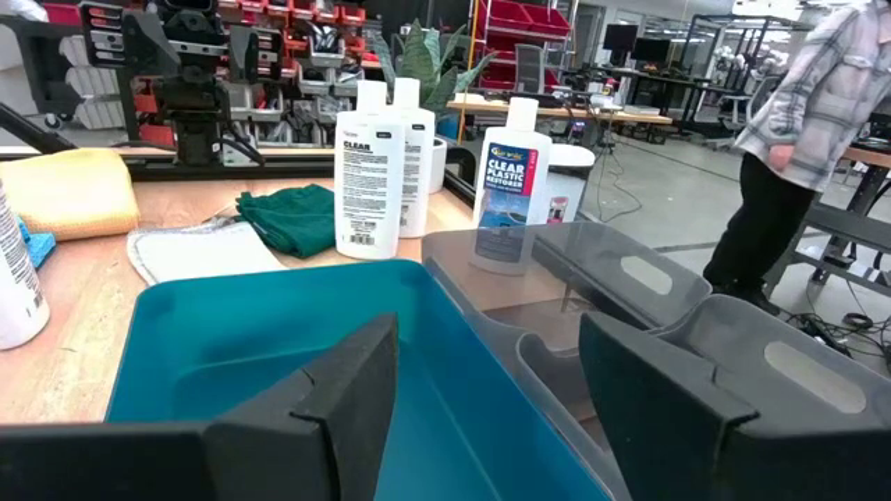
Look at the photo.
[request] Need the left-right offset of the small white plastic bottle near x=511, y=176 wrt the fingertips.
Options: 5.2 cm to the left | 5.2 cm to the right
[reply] 5.2 cm to the right
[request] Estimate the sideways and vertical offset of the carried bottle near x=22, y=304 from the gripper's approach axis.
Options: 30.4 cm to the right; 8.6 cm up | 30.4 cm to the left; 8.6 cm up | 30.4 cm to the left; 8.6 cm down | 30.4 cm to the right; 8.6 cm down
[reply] 30.4 cm to the left; 8.6 cm down
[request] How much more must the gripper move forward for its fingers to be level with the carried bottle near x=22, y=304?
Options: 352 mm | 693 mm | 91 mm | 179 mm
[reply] 179 mm
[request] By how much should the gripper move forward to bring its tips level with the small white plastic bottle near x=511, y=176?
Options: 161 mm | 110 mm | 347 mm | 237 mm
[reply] 347 mm
